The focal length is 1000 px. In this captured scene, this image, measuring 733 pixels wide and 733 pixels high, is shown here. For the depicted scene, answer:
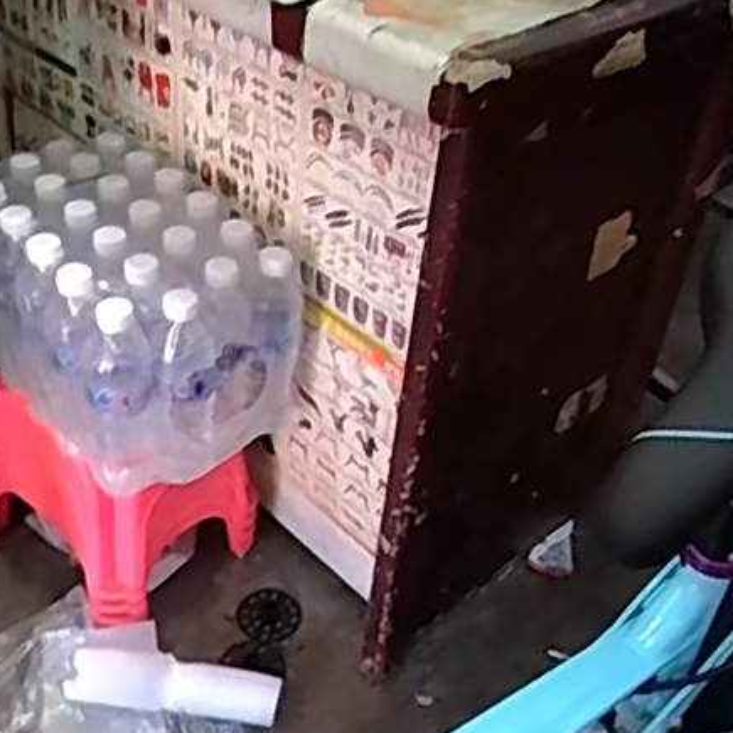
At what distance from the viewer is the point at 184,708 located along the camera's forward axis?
106.2 centimetres

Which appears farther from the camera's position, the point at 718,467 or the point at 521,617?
the point at 521,617

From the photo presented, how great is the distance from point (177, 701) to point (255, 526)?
26.7cm

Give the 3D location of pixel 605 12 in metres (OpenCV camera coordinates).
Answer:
(0.172, -0.254, 0.717)

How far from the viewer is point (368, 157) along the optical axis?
0.899 meters

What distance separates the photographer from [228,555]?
1.287 metres

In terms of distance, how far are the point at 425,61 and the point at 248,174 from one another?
44.2cm

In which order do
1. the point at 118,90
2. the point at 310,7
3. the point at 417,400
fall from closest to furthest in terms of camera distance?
the point at 310,7
the point at 417,400
the point at 118,90

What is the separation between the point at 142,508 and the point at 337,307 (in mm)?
296

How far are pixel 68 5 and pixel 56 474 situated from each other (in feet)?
1.845

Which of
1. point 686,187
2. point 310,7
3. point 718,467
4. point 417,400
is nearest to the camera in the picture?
point 718,467

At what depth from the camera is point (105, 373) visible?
2.961 ft

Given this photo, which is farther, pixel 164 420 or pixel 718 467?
pixel 164 420

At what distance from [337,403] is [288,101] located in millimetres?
329

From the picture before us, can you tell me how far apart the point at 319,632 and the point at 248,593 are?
0.359 feet

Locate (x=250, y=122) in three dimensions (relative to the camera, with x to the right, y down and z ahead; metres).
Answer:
(-0.119, -0.249, 1.009)

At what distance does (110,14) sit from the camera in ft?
3.684

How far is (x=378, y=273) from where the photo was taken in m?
0.954

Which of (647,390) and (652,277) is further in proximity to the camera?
(647,390)

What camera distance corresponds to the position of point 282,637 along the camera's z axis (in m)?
1.190

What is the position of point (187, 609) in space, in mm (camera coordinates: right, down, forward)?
(-218, 296, 1226)

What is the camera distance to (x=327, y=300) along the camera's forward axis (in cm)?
103.1

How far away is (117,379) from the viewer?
2.974 feet
